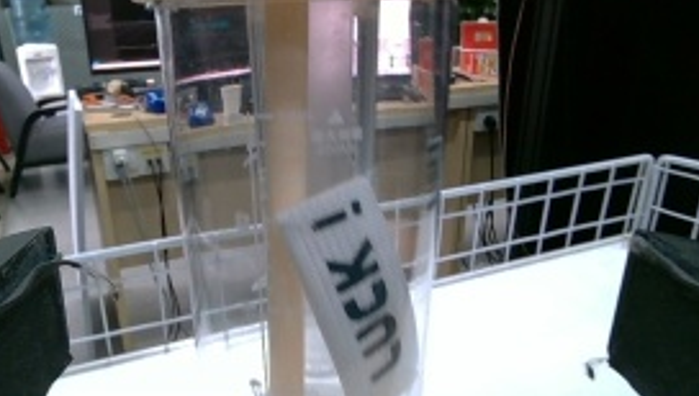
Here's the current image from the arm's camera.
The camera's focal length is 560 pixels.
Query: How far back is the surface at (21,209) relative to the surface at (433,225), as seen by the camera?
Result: 280.9 cm
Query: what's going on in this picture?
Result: a tall see-through container with a white piece reading "luck!" stands on a white surface edged by a white wire grid, with black gripper jaws on either side and a cluttered office desk behind.
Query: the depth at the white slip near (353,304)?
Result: 13.7 cm
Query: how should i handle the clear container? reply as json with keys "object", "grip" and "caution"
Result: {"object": "clear container", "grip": "hold it gently around both sides and keep it upright", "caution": "don't squeeze too hard or tip it, since there seems to be something inside"}
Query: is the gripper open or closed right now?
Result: open, jaws wide apart
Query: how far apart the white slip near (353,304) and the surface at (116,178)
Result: 146.7 cm
